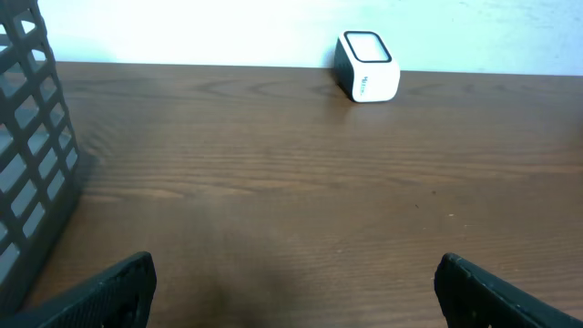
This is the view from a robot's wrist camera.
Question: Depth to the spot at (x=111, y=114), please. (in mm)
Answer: 414 mm

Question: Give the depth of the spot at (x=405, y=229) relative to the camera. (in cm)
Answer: 30.9 cm

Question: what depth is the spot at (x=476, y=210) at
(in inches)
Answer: 13.4 in

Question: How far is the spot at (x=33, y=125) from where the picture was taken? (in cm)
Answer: 20.3 cm

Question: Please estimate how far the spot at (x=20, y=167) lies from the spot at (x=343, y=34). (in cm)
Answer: 48.2 cm

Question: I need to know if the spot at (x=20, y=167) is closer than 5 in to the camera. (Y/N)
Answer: N

